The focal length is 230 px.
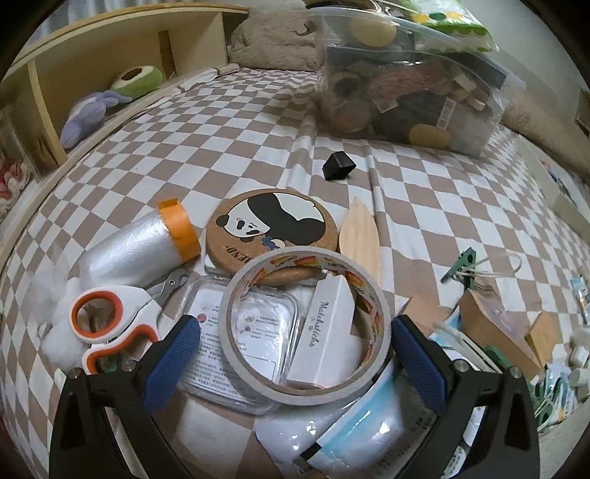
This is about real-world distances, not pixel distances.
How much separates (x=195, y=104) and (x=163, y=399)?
1.649 ft

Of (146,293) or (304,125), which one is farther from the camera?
(304,125)

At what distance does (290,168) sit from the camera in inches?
9.28

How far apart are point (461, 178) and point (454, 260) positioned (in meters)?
0.17

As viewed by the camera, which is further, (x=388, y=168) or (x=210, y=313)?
(x=388, y=168)

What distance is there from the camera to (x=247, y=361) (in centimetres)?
10.9

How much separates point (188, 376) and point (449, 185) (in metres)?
0.33

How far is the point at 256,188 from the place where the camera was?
211 millimetres

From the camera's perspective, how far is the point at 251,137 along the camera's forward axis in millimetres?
278

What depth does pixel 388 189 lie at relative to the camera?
22.1 centimetres

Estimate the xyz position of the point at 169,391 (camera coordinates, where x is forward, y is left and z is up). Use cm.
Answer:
(6.9, 5.0, -5.7)

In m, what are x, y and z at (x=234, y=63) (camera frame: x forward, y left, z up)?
(0.588, 0.213, 0.689)

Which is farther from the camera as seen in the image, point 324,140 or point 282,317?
point 324,140

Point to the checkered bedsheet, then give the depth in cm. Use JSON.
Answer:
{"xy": [221, 122], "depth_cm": 31.1}

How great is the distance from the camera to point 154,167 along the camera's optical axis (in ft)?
0.75

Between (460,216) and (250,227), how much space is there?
0.22 meters

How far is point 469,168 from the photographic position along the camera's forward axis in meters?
0.26

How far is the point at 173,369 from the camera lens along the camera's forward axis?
0.253ft

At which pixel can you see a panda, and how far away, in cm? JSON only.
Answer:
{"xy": [271, 230], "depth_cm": 16.0}
